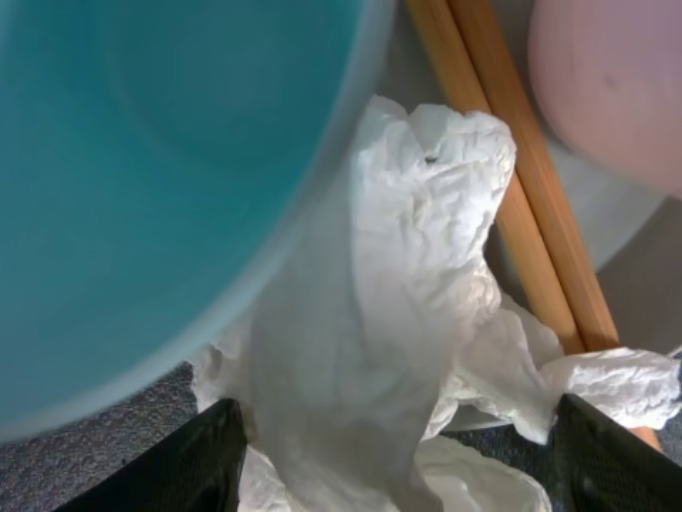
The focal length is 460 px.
[request] Someone behind the camera has a finger on the brown chopsticks @ (530, 214). Should I tell them to slide it left or right to reach the light-blue cup @ (105, 187)?
[reply] left
[request] If you cropped inward from the right edge of this photo, which would be cut off first, the crumpled white tissue @ (390, 300) or the brown chopsticks @ (530, 214)?
[reply] the brown chopsticks
[request] A tool is carried from the light-blue cup @ (105, 187) straight over to the crumpled white tissue @ (390, 300). Does it head right or left in the picture?
[reply] right
[request] If objects were handed over in order from the top of the image to the bottom, which of the crumpled white tissue @ (390, 300) or the light-blue cup @ (105, 187) would be handed over last?
[reply] the crumpled white tissue
